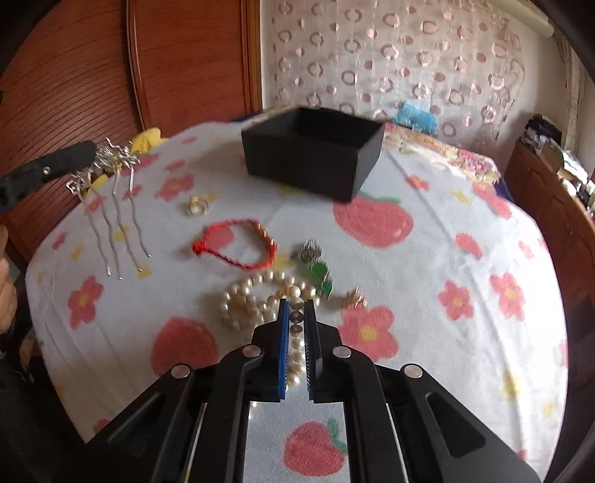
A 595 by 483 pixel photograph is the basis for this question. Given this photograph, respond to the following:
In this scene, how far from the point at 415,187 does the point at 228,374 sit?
269mm

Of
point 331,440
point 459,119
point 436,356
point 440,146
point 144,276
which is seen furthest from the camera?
point 459,119

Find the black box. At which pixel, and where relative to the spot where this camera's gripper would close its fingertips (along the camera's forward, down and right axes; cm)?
(312, 164), offset (7.3, -11.7, 1.4)

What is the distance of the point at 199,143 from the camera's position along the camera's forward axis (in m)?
0.337

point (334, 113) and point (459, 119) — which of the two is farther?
point (459, 119)

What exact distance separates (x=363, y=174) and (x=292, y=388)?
20.3cm

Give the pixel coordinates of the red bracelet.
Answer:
(236, 243)

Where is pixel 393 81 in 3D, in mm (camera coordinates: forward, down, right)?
(1410, -1418, 812)

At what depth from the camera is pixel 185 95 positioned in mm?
769

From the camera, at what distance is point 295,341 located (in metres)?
0.121

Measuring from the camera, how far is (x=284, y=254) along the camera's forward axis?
17.6 centimetres

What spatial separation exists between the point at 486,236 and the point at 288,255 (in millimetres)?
219

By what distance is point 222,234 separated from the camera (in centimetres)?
19.1

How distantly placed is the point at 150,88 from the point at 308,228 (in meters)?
0.944

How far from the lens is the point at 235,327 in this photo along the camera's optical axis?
134 mm

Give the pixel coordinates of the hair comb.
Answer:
(118,157)

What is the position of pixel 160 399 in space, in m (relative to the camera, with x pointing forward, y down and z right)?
(0.051, 0.047, -0.043)

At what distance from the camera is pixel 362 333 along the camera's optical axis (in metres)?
0.133

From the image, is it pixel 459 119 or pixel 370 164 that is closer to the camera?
pixel 370 164

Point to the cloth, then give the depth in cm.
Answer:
[465, 230], 19.5 cm

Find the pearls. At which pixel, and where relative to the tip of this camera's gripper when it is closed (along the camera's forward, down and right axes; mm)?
[257,301], offset (11, -4, -26)

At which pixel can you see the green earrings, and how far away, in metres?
(316,266), 0.162 metres

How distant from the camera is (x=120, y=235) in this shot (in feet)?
0.630
